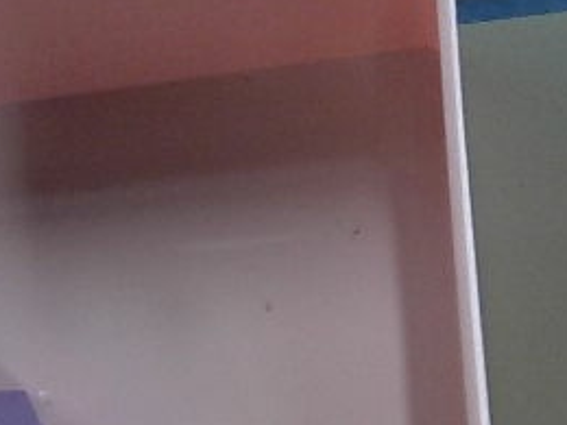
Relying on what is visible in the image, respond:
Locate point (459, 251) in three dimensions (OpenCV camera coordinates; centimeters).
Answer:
(4.1, 0.9, 23.5)

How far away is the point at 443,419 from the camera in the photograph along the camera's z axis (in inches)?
12.89

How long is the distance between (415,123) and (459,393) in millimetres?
93

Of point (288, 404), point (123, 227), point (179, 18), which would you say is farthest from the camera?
point (123, 227)

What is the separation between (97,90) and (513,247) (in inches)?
6.34

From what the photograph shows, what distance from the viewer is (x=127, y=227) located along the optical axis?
1.209 feet

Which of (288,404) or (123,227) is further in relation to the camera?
(123,227)

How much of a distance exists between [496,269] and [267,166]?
0.088 m

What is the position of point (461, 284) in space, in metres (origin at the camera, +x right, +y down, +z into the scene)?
(0.041, 0.017, 0.233)

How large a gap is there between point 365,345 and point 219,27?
0.114m

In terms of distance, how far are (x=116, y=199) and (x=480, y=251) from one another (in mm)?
132

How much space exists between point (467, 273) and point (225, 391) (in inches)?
5.56

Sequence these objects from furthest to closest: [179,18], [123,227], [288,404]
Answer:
[123,227]
[288,404]
[179,18]

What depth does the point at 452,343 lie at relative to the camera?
330 mm

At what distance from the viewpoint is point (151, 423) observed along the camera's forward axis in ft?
1.167

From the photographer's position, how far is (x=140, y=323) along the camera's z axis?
0.362 meters

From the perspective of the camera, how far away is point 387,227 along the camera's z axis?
0.342 meters

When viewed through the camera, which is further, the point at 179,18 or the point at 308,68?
the point at 308,68

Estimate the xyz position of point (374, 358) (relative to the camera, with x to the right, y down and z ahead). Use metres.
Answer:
(0.030, 0.049, 0.337)

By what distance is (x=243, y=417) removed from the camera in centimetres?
34.7

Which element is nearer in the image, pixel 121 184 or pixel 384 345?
pixel 384 345

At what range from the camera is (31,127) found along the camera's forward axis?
0.385m

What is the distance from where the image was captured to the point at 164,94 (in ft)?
1.220
